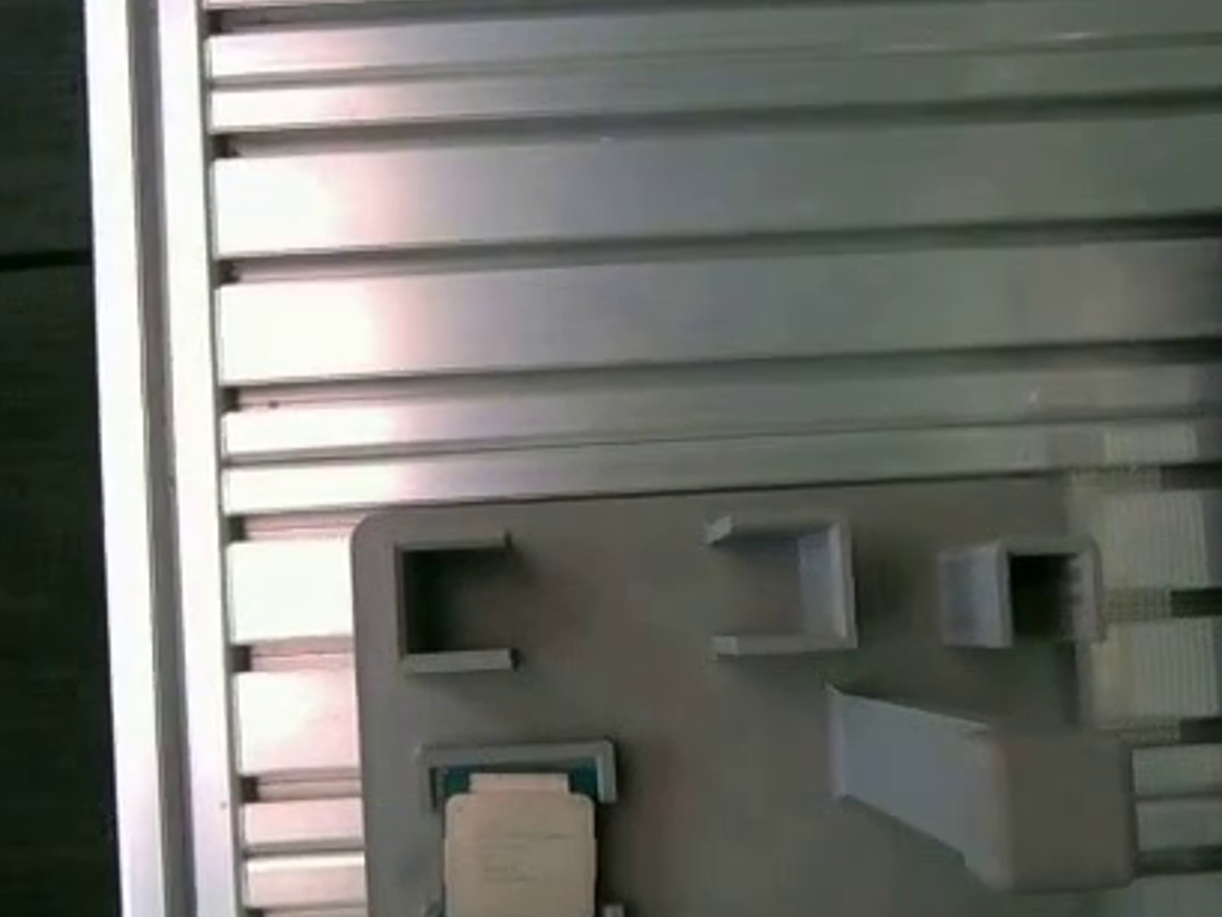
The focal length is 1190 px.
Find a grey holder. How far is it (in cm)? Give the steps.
Location: (1029, 804)
Edges: (968, 864), (990, 725)
Size in pixels = √((990 - 968)² + (864 - 725)²) = 141 px
Actual size ≈ 2.8 cm
Depth = focal length × actual size / size in pixels = 1190 × 2.8 / 141 = 23.6 cm
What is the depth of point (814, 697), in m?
0.359
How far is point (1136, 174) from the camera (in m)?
0.373
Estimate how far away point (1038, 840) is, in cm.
21.8
